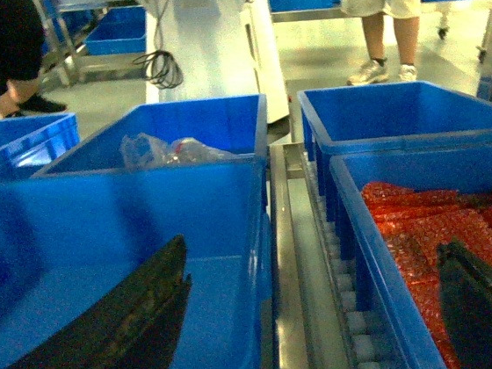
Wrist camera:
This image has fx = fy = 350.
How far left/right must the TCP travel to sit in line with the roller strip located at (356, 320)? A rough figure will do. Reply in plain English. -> The lateral move that lines the hand up with the roller strip located at (356, 320) is 0.09 m right.
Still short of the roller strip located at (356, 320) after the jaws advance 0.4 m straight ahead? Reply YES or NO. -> NO.
